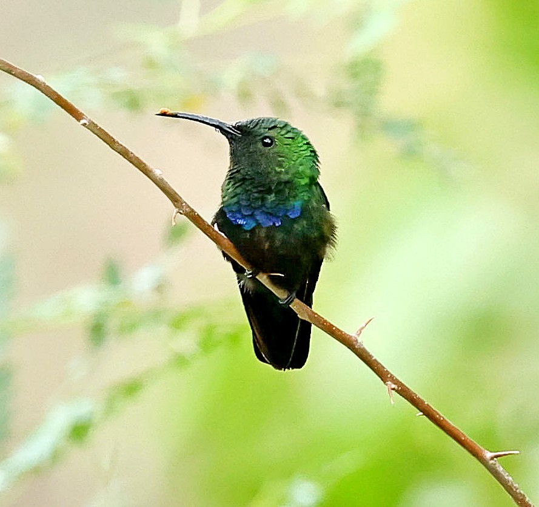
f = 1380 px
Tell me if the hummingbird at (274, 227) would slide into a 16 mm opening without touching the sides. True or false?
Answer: false
